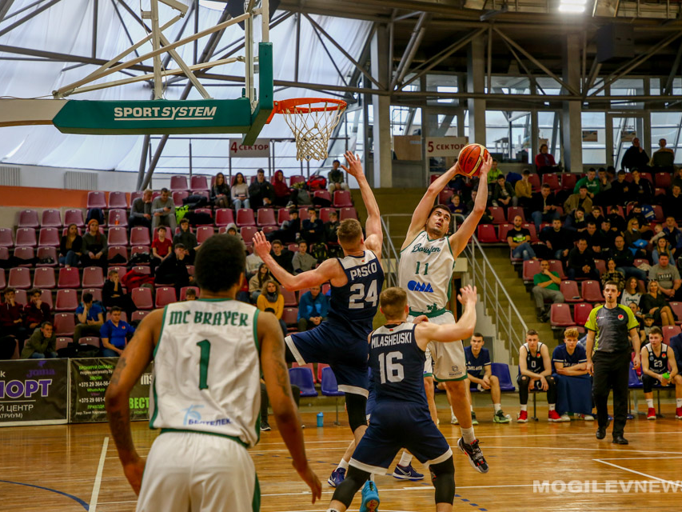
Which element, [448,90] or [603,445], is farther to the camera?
[448,90]

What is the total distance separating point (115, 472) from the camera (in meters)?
7.85

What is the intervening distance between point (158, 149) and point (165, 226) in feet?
12.3

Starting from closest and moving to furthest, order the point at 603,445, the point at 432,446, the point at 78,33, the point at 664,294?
the point at 432,446 < the point at 603,445 < the point at 664,294 < the point at 78,33

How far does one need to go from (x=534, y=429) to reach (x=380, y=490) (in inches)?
200

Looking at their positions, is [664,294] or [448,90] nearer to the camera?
[664,294]

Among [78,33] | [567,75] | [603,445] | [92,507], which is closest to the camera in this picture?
[92,507]

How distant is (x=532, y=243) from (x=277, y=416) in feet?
49.4

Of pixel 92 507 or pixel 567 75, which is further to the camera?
pixel 567 75

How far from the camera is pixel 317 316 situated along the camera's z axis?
542 inches

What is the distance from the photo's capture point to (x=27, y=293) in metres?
14.8

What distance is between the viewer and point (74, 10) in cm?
1820

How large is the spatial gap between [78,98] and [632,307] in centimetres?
1439

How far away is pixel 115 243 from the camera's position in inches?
651

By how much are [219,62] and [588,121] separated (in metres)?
19.7

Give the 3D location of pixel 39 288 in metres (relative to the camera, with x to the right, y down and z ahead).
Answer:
(-5.77, 0.62, 15.06)

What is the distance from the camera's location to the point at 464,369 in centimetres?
676

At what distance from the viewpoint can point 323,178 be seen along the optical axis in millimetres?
19610

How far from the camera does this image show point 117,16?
60.2 ft

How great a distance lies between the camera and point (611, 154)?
24.5 metres

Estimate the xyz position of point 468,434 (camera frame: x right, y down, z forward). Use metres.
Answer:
(1.09, 1.52, 6.69)

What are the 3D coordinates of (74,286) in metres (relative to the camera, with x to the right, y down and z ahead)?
(-5.11, 0.58, 15.09)

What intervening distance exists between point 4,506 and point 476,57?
18.7 metres
